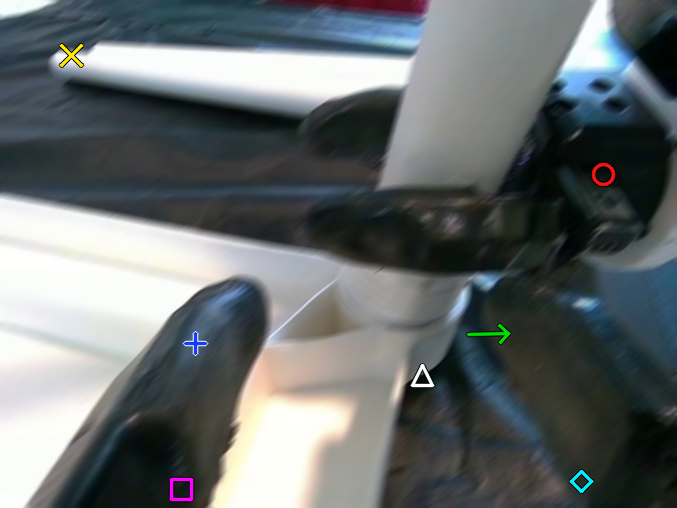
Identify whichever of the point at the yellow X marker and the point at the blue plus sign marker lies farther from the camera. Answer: point at the yellow X marker
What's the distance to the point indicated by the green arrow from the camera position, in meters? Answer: 0.091
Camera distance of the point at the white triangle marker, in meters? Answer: 0.179
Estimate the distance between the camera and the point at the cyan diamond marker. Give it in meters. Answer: 0.068
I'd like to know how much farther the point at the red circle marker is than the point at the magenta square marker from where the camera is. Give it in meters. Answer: 0.060
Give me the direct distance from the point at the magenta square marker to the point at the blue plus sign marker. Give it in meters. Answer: 0.021
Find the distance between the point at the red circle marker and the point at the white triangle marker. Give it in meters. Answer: 0.102
